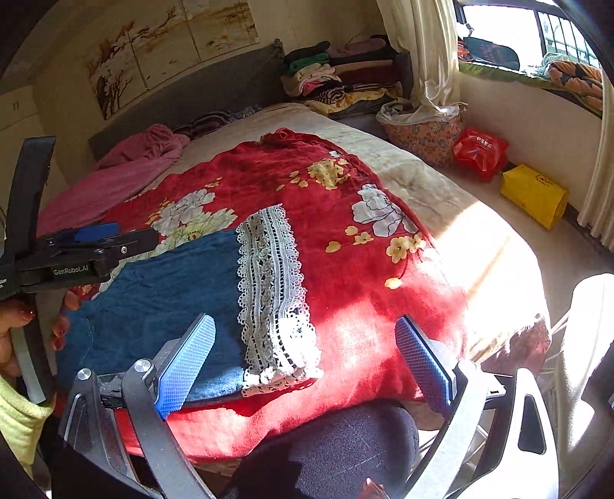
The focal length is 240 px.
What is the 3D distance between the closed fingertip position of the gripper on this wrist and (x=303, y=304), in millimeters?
53

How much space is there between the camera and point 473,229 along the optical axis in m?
0.23

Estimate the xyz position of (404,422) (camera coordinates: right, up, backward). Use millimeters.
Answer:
(72, -123, -126)

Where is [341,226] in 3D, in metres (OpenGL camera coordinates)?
(0.043, 0.030, -0.274)

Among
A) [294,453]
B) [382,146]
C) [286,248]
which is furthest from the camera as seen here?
[382,146]

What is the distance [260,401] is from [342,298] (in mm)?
114

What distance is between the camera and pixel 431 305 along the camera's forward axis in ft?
0.56

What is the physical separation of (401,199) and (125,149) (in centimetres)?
142.3

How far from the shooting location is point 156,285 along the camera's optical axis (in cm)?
26.8

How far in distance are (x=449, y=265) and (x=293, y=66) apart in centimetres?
185.9

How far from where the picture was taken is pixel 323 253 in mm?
247

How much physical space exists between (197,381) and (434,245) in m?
0.26

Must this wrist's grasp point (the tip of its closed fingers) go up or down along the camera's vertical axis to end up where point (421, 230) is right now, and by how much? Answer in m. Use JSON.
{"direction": "up", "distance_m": 0.061}

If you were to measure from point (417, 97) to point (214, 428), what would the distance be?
1.75m

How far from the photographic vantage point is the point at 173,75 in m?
1.51

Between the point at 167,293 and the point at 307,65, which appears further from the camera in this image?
the point at 307,65

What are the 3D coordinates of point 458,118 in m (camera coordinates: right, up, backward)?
(0.950, 0.827, -1.046)

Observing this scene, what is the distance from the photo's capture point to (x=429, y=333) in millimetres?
156

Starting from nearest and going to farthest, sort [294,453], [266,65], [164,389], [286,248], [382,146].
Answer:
[164,389] < [294,453] < [286,248] < [382,146] < [266,65]

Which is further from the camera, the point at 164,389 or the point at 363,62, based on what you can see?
the point at 363,62

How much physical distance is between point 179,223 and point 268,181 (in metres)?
0.19

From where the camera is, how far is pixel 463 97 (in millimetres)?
1037

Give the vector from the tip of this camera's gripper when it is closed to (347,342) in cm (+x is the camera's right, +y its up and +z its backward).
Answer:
(3.1, -3.2, -4.1)

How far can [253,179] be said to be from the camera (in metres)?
0.47

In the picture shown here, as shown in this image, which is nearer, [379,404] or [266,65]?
[379,404]

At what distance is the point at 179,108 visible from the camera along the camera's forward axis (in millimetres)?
1604

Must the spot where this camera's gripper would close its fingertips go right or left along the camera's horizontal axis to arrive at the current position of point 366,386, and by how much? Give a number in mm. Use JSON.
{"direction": "right", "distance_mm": 43}
